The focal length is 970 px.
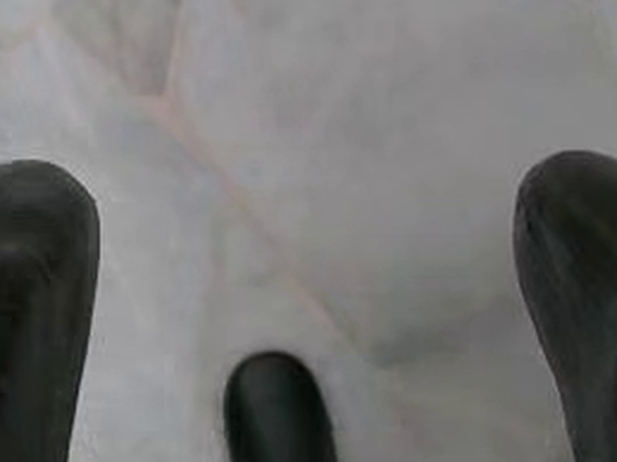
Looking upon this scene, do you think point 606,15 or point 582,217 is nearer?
point 582,217

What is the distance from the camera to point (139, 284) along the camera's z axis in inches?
26.14

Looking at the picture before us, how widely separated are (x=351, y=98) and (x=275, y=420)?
0.226 meters

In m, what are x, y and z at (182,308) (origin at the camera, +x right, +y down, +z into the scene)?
(-0.087, 0.053, 0.666)

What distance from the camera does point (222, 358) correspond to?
0.668 m

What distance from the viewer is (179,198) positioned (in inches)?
26.28

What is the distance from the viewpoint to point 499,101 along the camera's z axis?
691mm

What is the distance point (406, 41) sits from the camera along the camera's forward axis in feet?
2.250

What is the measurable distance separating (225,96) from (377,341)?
0.200m

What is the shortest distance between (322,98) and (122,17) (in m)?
0.152

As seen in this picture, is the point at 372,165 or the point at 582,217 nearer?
the point at 582,217

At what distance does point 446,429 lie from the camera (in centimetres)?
68.1

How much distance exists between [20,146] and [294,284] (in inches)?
8.37

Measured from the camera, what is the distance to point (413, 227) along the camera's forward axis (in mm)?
682

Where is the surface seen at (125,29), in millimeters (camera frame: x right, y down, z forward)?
(-129, -141, 667)

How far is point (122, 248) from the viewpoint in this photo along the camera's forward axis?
0.663 m

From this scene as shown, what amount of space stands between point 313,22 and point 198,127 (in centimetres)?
11.0

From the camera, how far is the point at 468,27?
2.267 ft

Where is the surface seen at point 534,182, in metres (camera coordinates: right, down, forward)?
(0.025, -0.006, 0.110)

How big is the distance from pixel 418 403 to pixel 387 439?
0.106 feet
